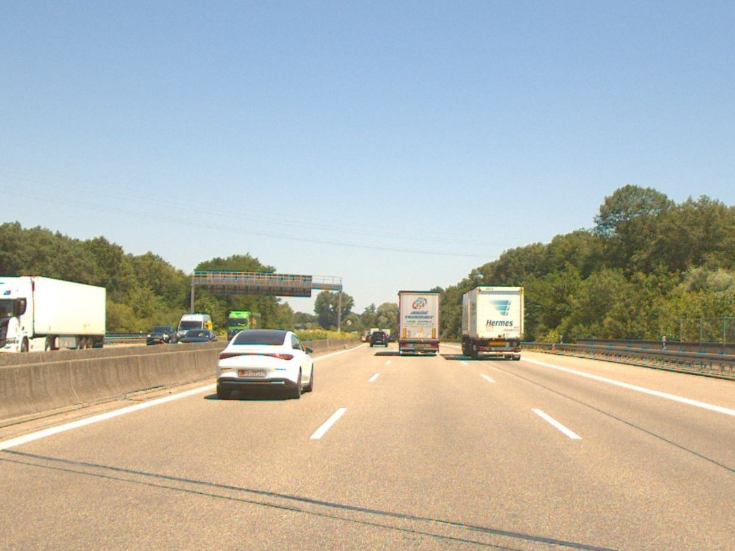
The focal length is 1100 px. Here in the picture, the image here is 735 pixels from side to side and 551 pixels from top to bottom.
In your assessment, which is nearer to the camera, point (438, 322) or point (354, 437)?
point (354, 437)

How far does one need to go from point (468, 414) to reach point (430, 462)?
26.3 feet

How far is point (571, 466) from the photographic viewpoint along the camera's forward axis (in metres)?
12.9

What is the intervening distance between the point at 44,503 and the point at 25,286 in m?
50.9

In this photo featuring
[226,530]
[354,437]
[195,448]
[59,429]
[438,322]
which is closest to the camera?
[226,530]

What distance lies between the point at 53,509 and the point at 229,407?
1331 cm

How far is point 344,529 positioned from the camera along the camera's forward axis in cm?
888

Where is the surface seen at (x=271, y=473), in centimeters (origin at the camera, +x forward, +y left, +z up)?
(1246, 109, -214)

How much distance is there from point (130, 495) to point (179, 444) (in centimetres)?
502

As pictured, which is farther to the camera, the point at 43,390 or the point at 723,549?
the point at 43,390

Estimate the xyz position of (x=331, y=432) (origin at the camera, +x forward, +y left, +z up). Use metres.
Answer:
(17.56, 0.58, -2.40)

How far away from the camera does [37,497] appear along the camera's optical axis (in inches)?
423

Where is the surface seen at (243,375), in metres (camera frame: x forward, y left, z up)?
(21.68, 2.41, -1.88)

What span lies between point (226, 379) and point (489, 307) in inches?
1483

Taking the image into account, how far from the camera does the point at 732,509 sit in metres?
9.64

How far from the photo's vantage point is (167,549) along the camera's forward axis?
317 inches

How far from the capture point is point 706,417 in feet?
68.2

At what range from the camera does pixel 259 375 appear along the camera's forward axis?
21.7m

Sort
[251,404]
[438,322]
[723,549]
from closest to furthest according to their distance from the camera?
[723,549]
[251,404]
[438,322]

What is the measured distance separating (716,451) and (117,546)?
9073 millimetres

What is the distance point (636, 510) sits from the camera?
31.8 feet

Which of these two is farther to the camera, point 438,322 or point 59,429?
point 438,322

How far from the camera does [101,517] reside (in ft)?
31.3
